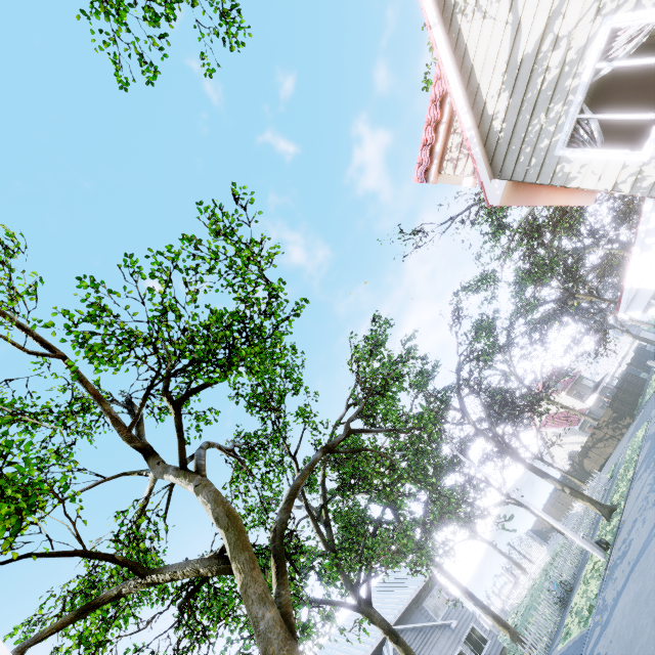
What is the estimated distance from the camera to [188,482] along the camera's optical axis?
22.1ft

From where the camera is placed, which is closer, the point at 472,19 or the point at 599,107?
the point at 472,19

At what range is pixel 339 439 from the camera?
8633 millimetres

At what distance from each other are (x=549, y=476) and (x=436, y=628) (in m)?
12.1

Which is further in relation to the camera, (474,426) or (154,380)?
(474,426)

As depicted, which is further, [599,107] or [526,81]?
[599,107]

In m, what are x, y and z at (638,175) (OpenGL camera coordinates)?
(5.21, 2.55, -5.49)

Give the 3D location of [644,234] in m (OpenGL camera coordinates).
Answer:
(5.42, 1.59, -5.61)

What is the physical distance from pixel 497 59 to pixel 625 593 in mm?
16547

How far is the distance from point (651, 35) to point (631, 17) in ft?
10.1

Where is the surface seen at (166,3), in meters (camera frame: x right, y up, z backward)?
(-4.45, 8.93, -9.03)

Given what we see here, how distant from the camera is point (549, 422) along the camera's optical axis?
142ft

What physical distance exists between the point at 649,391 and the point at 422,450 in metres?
28.7

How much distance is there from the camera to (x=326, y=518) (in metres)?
16.0

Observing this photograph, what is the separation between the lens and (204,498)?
20.7 ft

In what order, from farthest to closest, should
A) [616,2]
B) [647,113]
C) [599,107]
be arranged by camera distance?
1. [599,107]
2. [647,113]
3. [616,2]

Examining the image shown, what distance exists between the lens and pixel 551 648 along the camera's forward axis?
14977mm

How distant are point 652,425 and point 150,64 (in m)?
34.1

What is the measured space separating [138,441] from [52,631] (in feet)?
11.4

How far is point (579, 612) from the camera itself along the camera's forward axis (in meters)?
14.1

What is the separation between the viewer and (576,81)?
577 cm

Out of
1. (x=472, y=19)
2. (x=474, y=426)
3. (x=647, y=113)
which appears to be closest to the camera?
(x=472, y=19)

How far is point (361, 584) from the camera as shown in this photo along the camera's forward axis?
1295cm
